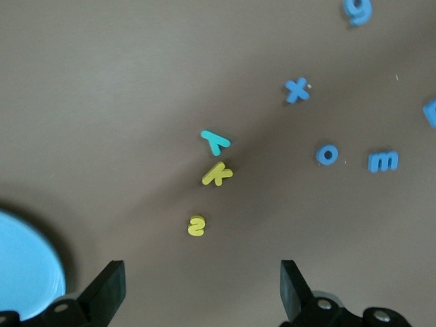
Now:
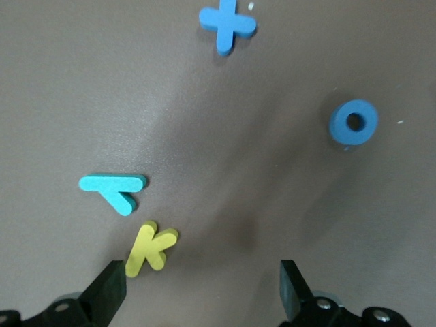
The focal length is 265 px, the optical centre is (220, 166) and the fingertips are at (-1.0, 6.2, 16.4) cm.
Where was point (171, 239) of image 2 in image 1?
[229, 173]
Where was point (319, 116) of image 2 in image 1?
[314, 146]
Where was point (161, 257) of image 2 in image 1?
[221, 180]
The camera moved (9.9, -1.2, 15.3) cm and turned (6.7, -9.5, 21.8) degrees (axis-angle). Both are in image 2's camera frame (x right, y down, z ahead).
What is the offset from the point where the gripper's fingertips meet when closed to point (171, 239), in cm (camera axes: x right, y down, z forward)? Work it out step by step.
Same point in image 1: (229, 173)
Lens distortion: small
With the camera's turn undone = (229, 173) rotated by (-6.7, 9.5, -21.8) degrees = (281, 192)
Parallax in x = 281 - 171 = 110 px
Pixels from centre = 281 - 220 = 61 px
Depth = (focal length · move right - pixels from centre · move ahead) / parallax = (265 · 9.9 - 61 · 15.3) / 110 = (2623.5 - 933.3) / 110 = 1690.2 / 110 = 15.4 cm
Right of the camera = (x - centre x) · depth / focal length = (171 - 220) · 15.4 / 265 = -2.8 cm
Down from the camera = (y - centre y) · depth / focal length = (239 - 166) · 15.4 / 265 = 4.2 cm
Offset = (right, down, depth) - fingertips = (-2.8, 4.2, 15.4) - (-1.0, 6.2, 16.4) = (-1.8, -2.0, -1.0) cm
If I closed now, would that point be between the fingertips? no
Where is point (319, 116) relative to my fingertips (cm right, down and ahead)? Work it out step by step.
Same point in image 1: (314, 146)
Lens distortion: small
With the camera's turn undone = (314, 146) rotated by (-6.7, 9.5, -21.8) degrees = (355, 132)
Parallax in x = 355 - 319 = 36 px
Pixels from centre = 355 - 220 = 135 px
Depth = (focal length · move right - pixels from centre · move ahead) / parallax = (265 · 9.9 - 135 · 15.3) / 36 = (2623.5 - 2065.5) / 36 = 558 / 36 = 15.5 cm
Right of the camera = (x - centre x) · depth / focal length = (319 - 220) · 15.5 / 265 = 5.8 cm
Down from the camera = (y - centre y) · depth / focal length = (116 - 166) · 15.5 / 265 = -2.9 cm
Offset = (right, down, depth) - fingertips = (5.8, -2.9, 15.5) - (-1.0, 6.2, 16.4) = (6.8, -9.1, -0.9) cm
If I closed now, would that point be between the fingertips? no
